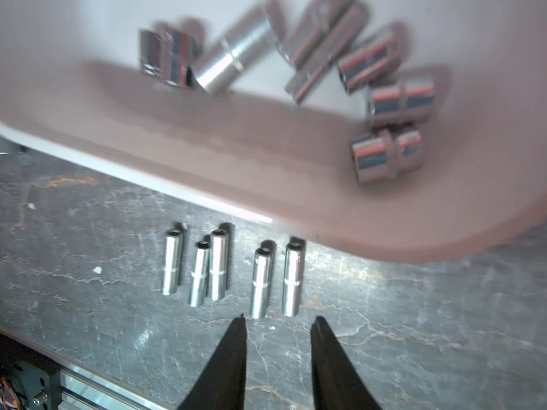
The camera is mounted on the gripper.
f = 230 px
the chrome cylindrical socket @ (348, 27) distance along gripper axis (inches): 3.1
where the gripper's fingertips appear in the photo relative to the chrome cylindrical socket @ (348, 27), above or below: below
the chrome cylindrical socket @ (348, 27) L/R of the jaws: right
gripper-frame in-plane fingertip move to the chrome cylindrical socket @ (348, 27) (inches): right by 1.4, up by 4.3
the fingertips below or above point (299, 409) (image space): above
